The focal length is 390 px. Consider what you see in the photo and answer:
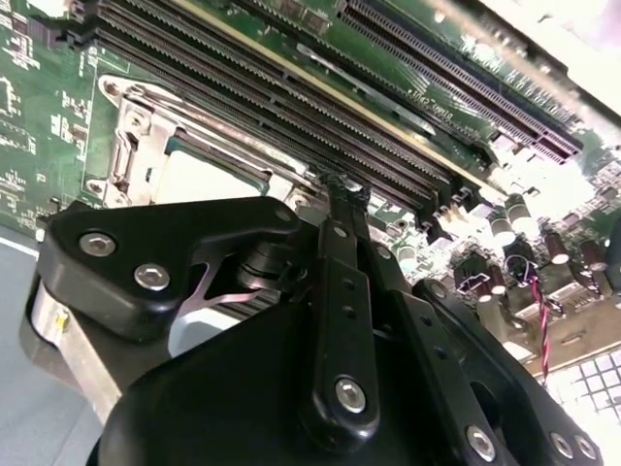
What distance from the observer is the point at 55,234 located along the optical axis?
0.070 meters

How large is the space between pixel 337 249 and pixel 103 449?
2.92 inches

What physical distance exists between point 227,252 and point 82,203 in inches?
4.81

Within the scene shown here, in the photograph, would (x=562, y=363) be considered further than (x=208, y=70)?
Yes

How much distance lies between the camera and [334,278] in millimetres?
91

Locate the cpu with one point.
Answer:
(205,175)

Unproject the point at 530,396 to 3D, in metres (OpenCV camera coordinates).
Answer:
(0.049, 0.037, 0.085)

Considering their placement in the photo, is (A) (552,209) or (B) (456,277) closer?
(A) (552,209)

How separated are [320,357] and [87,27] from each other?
12.0 centimetres

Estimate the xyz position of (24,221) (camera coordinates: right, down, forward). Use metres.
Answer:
(-0.151, -0.005, 0.202)

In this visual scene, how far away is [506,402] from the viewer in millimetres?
88

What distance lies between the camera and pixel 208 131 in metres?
0.144

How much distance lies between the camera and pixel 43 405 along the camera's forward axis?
17.2 cm

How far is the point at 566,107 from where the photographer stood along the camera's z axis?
122 mm

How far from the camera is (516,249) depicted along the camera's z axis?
163 millimetres

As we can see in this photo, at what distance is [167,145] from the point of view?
0.481 feet

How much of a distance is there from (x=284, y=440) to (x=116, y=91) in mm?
134

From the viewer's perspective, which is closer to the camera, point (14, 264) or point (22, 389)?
point (22, 389)
